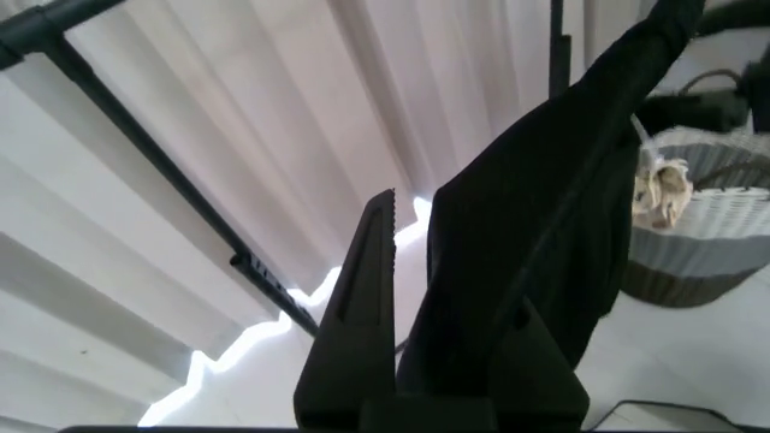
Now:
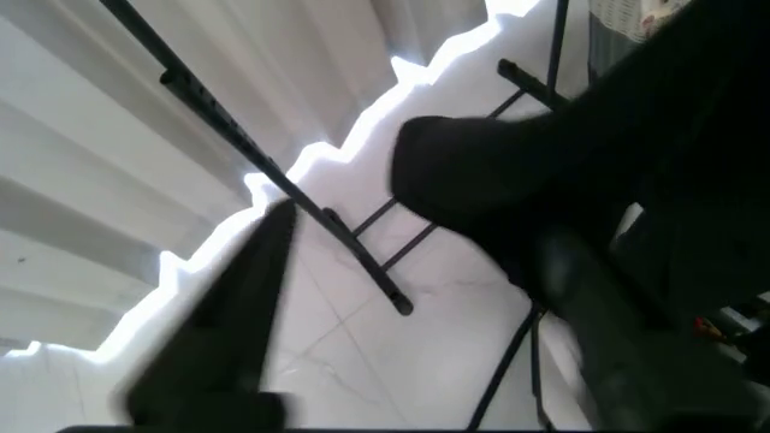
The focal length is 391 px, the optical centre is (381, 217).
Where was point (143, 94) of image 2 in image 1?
[206, 222]
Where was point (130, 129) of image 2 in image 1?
[190, 250]
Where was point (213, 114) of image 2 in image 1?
[259, 269]
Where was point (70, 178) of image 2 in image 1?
[135, 287]
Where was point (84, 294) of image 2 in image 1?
[121, 386]
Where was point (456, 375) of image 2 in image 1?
out of view
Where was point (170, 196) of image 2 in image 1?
[211, 304]
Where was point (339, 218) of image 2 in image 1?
hidden
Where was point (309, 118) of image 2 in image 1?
[340, 243]
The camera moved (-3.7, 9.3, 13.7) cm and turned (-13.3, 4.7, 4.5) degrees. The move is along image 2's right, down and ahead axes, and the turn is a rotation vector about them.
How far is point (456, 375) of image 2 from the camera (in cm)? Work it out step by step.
Match in image 1: out of view, so can't triangulate
Depth ≈ 91.8 cm
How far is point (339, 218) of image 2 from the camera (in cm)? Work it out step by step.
Match in image 1: hidden, so can't triangulate
Depth ≈ 114.7 cm
